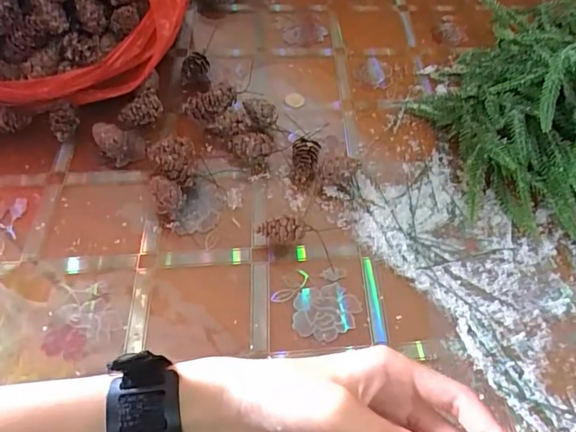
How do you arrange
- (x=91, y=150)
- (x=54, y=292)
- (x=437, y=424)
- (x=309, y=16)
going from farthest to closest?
(x=309, y=16), (x=91, y=150), (x=54, y=292), (x=437, y=424)

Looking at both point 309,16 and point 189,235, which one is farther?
point 309,16

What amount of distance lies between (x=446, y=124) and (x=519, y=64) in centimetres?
8.2

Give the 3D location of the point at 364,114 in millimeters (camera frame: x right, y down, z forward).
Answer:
(72, -95, 462)

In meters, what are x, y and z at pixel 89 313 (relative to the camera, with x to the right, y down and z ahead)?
(-0.135, 0.067, 0.337)

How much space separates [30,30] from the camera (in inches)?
14.54

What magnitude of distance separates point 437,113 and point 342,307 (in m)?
0.222

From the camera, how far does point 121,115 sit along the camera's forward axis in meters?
0.425

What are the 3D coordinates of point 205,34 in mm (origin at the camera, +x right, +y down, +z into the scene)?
(-86, -189, 516)

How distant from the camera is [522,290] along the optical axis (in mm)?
366

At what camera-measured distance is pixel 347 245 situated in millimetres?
380

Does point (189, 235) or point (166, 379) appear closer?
point (166, 379)

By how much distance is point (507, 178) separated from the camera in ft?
1.352

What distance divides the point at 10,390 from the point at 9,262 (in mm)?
127

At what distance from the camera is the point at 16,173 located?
1.298 feet

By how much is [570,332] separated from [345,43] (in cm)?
35.1

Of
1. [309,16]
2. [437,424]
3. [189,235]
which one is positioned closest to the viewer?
[437,424]

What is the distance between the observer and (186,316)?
33.9 cm

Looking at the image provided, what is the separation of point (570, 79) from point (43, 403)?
44.7cm

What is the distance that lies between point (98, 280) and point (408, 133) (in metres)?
0.293

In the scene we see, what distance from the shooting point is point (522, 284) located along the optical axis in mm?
369

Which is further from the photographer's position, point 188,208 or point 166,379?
point 188,208

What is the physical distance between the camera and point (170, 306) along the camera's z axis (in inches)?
13.47
